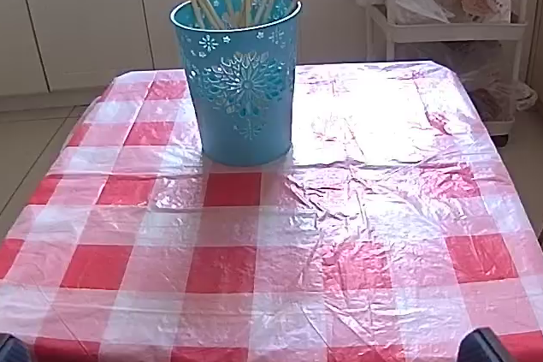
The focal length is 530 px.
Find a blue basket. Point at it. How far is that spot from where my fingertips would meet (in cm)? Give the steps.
Where the fingertips would meet: at (249, 337), depth ≈ 12.9 cm
Blue basket: at (239, 73), depth ≈ 48.6 cm
Forward = object depth - fingertip depth = 48.6 - 12.9 = 35.7 cm
Right of the fingertips ≈ -0.6 cm
Down from the fingertips ≈ -14.8 cm
Distance = √(forward² + right² + down²) = √(35.7² + (-0.6)² + (-14.8)²) = 38.7 cm
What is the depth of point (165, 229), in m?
0.486
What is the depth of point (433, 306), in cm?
37.9
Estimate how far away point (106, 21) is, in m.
1.450
